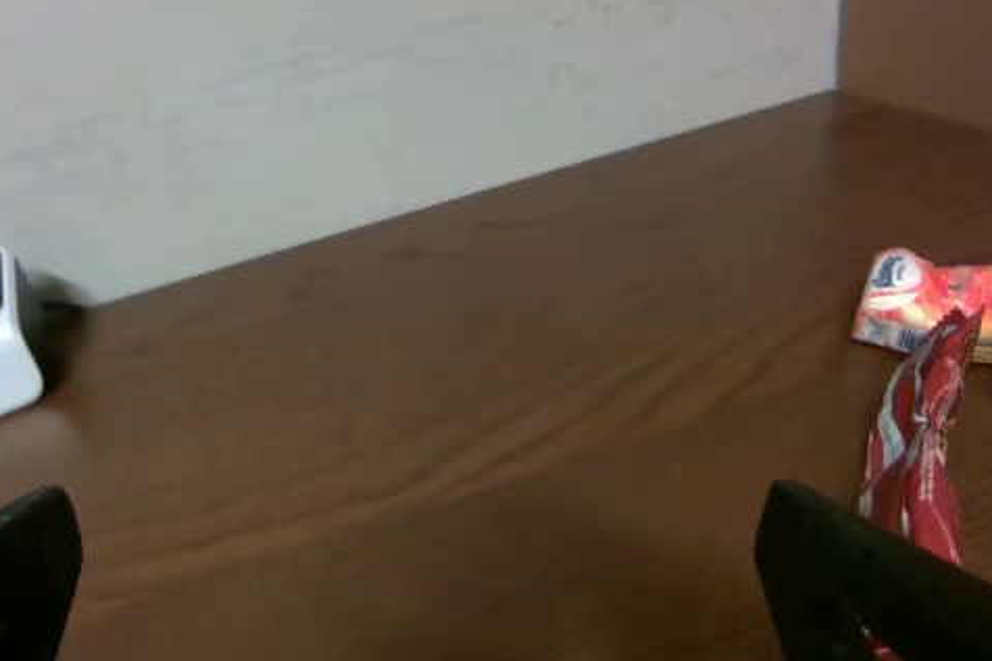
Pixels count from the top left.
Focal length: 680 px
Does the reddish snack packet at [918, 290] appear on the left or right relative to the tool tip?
right
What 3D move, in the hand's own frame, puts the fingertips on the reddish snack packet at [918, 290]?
240 mm right / 56 mm down / 222 mm forward.
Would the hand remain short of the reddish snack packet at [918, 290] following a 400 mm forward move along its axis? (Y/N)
N.
